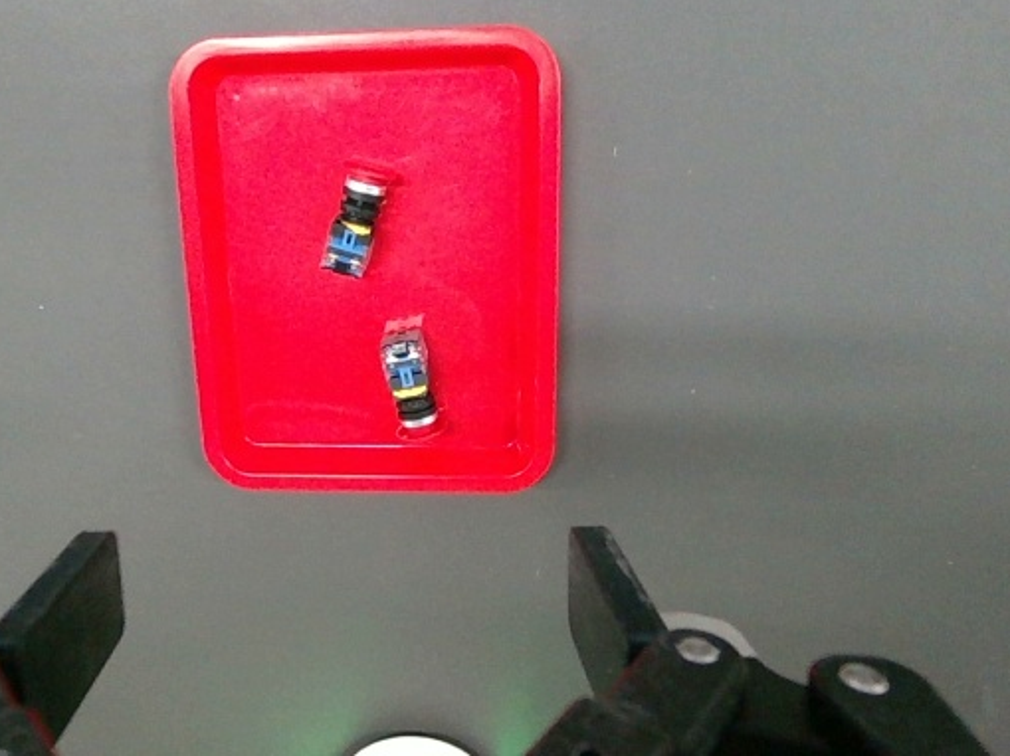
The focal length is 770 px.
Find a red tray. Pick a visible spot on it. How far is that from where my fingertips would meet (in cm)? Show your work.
Where the fingertips would meet: at (348, 579), depth ≈ 16.4 cm
Red tray: at (450, 111), depth ≈ 54.0 cm
Forward = object depth − fingertip depth = 54.0 − 16.4 = 37.6 cm
Right of the fingertips ≈ 4.8 cm
Down from the fingertips ≈ -18.7 cm
Total distance = √(forward² + right² + down²) = √(37.6² + 4.8² + (-18.7)²) = 42.3 cm
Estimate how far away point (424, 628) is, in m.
0.641
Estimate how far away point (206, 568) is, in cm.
64.6
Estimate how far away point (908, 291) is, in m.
0.543
